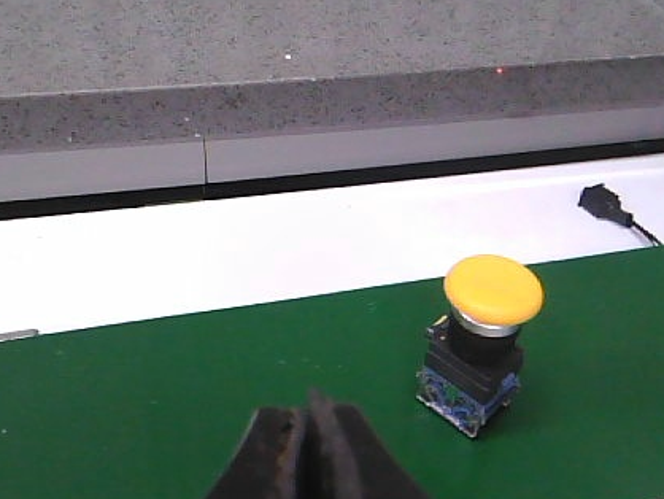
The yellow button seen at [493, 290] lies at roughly 30.5 cm from the camera.
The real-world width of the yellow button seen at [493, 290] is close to 3.8 cm.
